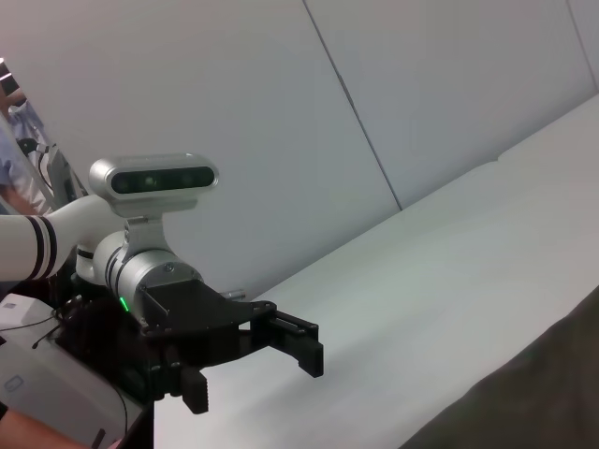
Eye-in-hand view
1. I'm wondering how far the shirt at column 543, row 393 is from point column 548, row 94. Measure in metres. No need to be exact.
Approx. 0.70 m.
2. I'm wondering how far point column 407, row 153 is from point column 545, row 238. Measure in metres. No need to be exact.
Approx. 0.36 m.
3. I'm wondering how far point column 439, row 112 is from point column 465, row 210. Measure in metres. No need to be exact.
Approx. 0.22 m.
